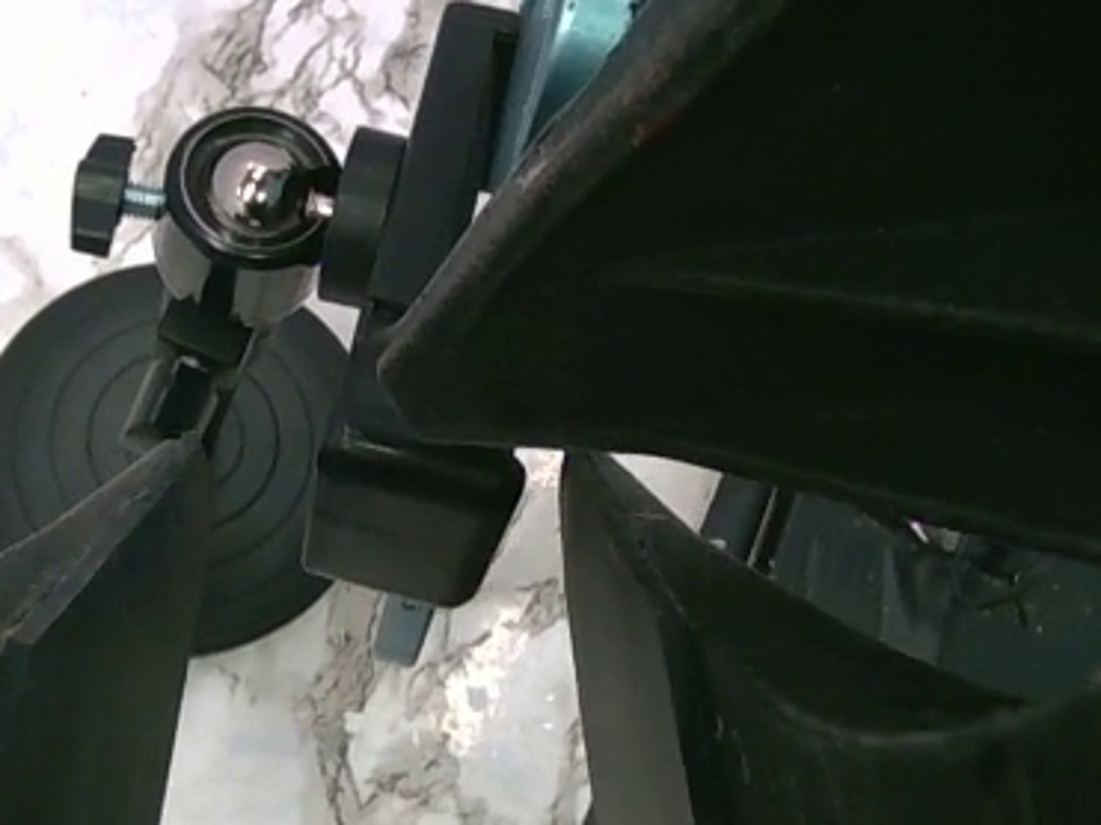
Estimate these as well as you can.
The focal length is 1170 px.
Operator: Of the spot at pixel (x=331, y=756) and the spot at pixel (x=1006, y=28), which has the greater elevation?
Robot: The spot at pixel (x=1006, y=28).
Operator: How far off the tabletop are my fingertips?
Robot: 19.0 centimeters.
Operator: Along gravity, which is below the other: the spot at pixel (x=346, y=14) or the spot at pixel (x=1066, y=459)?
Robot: The spot at pixel (x=346, y=14).
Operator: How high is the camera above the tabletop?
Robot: 33.4 centimeters.
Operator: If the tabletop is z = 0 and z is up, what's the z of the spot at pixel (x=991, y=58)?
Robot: 28.1 centimeters.
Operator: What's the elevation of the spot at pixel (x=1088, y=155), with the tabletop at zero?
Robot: 27.8 centimeters.
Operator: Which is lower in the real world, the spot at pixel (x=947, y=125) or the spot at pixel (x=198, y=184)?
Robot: The spot at pixel (x=198, y=184).
